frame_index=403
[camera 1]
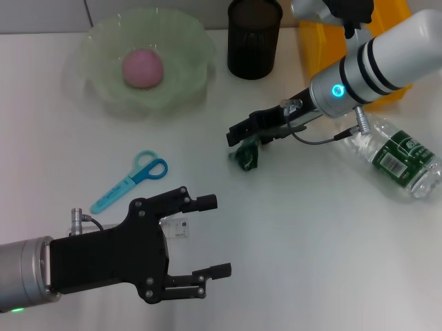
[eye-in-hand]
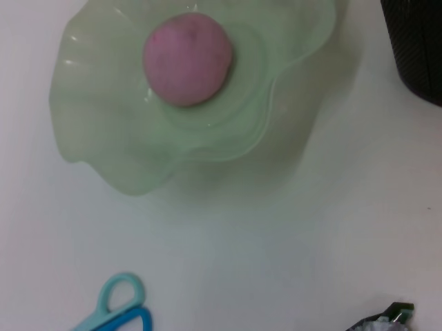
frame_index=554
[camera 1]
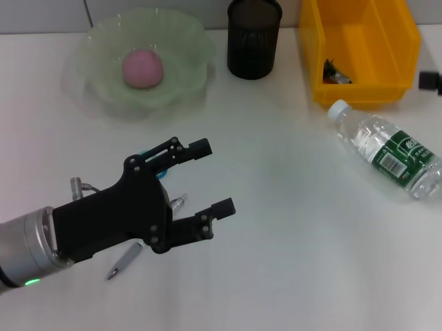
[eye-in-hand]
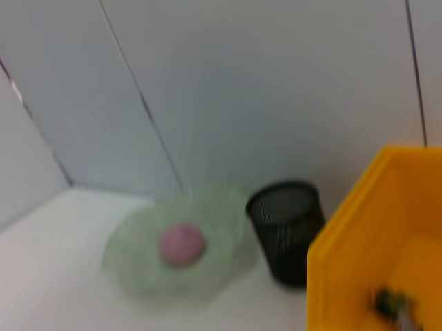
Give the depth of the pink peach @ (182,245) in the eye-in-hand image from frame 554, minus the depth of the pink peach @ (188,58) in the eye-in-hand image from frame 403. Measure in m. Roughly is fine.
0.29 meters
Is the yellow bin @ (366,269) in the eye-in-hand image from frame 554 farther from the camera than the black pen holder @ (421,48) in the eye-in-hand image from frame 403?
yes
